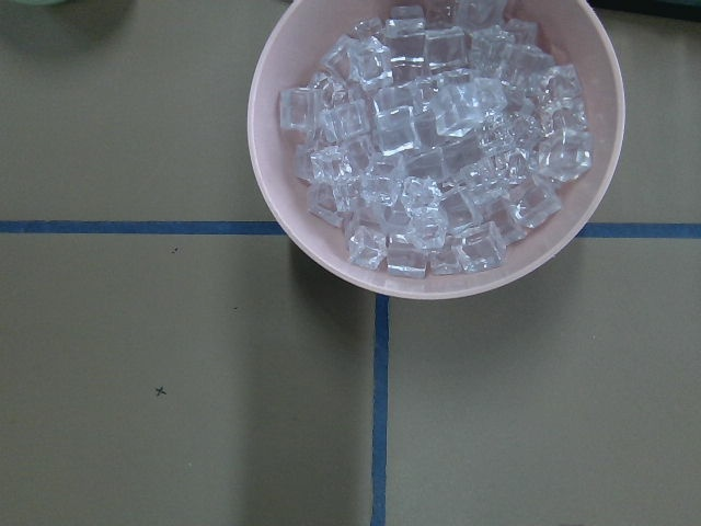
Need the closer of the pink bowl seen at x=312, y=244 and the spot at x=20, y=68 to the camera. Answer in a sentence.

Between the pink bowl seen at x=312, y=244 and the spot at x=20, y=68, the lens is nearest to the pink bowl seen at x=312, y=244.

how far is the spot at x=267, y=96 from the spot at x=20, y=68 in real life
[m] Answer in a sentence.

Measured in 3D, the distance from the spot at x=20, y=68 to the spot at x=267, y=96 is 0.258 m.

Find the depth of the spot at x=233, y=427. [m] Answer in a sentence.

In camera coordinates, the spot at x=233, y=427 has a depth of 0.377 m.

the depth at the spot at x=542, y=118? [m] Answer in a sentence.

The camera is separated from the spot at x=542, y=118 by 0.306 m.

